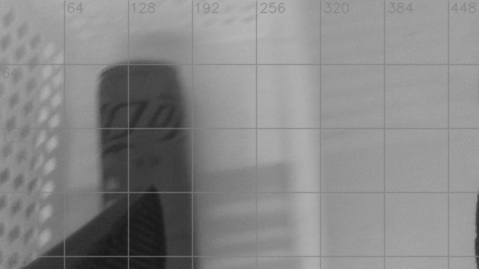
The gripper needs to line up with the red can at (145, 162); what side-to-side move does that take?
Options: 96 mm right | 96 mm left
96 mm left
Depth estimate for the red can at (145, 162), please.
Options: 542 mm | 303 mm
303 mm
